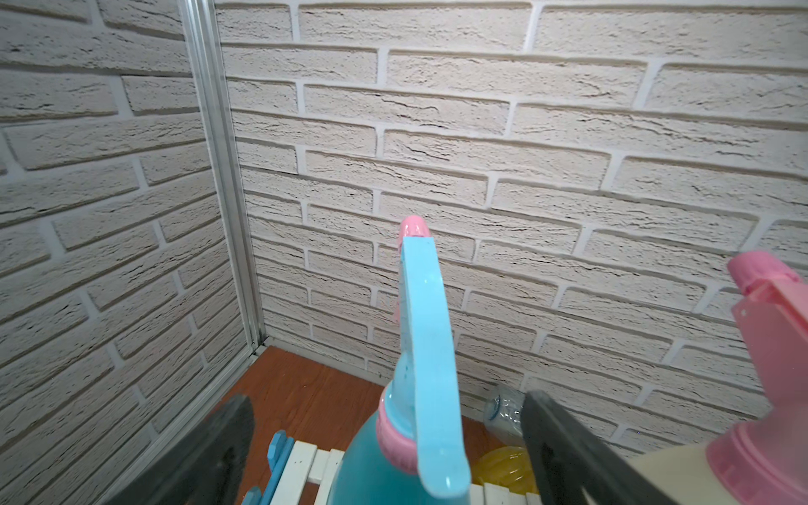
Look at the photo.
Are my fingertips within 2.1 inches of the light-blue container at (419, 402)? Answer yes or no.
Yes
